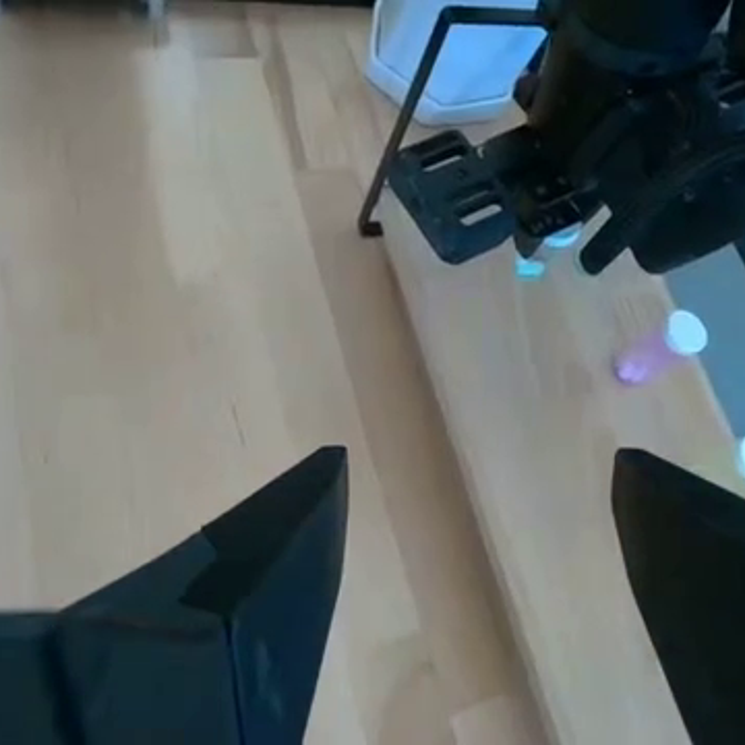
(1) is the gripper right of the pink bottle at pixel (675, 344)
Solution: No
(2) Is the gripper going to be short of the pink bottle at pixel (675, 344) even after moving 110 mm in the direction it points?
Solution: Yes
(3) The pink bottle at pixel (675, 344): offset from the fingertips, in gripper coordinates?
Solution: Right: 140 mm, down: 70 mm, forward: 271 mm
